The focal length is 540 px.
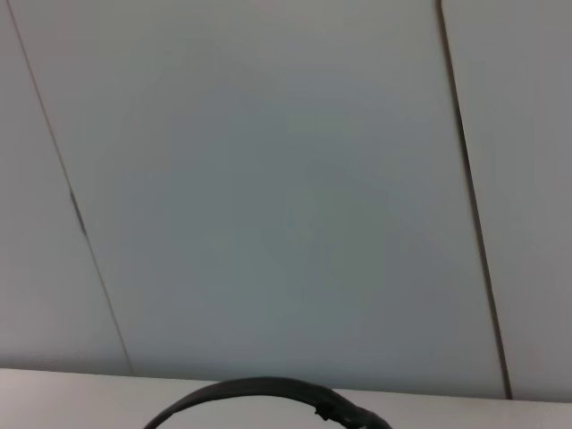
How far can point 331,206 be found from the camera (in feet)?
1.422

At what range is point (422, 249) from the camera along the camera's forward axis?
1.345 ft

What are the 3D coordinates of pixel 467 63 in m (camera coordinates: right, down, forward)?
(0.114, -0.098, 0.352)

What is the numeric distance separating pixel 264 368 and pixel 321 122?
0.818 ft

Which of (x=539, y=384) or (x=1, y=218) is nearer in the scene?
(x=539, y=384)

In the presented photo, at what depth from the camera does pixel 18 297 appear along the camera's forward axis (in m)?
0.662

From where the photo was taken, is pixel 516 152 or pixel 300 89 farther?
pixel 300 89

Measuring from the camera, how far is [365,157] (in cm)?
40.6

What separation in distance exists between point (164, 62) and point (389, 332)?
0.965 ft

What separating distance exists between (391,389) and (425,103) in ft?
0.791

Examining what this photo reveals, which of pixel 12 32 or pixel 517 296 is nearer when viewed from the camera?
pixel 517 296

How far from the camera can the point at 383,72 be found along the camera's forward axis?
1.246ft

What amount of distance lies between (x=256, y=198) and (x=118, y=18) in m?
0.194

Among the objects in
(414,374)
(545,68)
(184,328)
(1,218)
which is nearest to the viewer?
(545,68)

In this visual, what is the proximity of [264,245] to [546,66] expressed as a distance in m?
0.258

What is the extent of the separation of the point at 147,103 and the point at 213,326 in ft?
0.730

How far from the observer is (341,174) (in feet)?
1.378

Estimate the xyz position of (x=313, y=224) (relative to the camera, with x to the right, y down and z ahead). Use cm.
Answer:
(1.8, 0.7, 44.7)

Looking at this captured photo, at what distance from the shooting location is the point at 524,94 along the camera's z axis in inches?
13.51

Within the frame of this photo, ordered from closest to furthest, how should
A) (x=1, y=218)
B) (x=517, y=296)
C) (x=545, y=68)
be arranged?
(x=545, y=68) → (x=517, y=296) → (x=1, y=218)

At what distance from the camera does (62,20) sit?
49.6cm

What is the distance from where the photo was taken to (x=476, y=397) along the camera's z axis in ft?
1.393

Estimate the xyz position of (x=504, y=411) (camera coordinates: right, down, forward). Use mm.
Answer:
(151, 139, 388)
